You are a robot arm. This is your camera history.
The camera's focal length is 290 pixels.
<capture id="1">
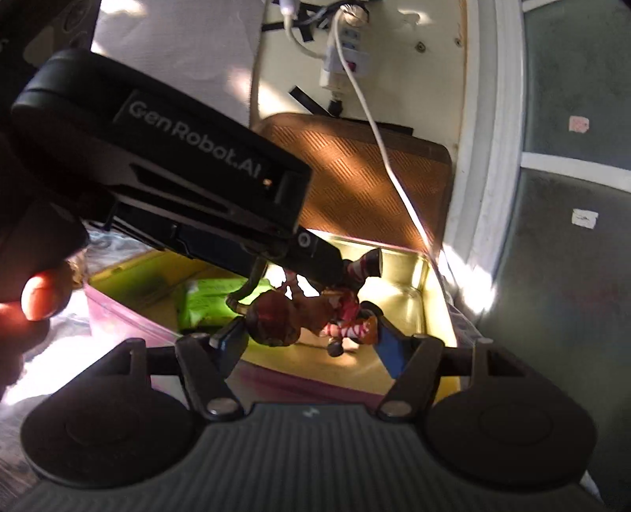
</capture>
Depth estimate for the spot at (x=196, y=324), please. Around 27.8 cm.
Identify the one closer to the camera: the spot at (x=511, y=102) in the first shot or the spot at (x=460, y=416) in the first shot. The spot at (x=460, y=416) in the first shot.
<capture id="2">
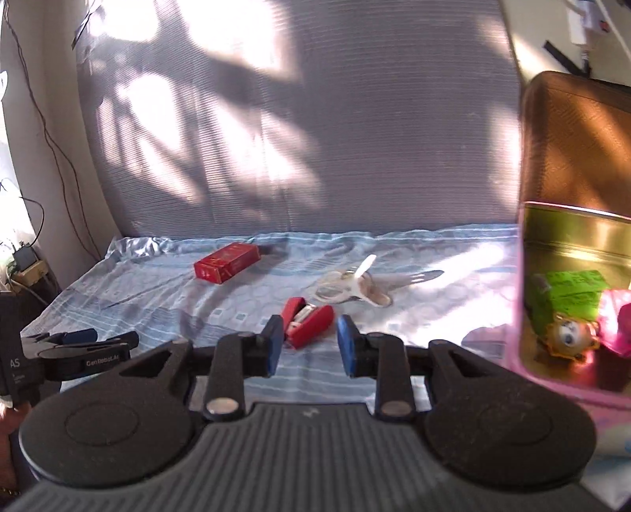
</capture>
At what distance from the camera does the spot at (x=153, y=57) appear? Around 36.5 cm.
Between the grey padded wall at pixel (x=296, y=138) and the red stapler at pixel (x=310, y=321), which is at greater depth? The grey padded wall.
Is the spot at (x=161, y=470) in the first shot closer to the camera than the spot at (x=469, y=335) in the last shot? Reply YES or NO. YES.
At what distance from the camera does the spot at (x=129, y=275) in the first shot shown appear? Around 26.2 cm.
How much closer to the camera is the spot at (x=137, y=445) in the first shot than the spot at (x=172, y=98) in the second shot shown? 35.9 cm.
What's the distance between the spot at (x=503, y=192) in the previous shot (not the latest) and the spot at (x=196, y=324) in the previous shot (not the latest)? Around 45.1 cm.
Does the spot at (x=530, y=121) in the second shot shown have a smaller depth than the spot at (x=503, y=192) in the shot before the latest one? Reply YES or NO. YES.
